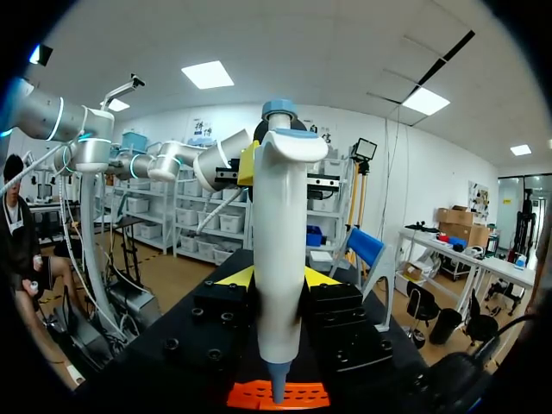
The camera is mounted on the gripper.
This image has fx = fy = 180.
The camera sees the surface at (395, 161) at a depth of 255.5 centimeters.
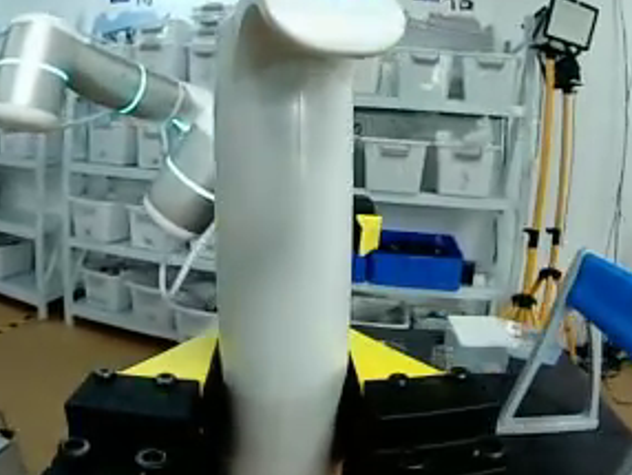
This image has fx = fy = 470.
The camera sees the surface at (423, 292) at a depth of 204.9 centimeters.
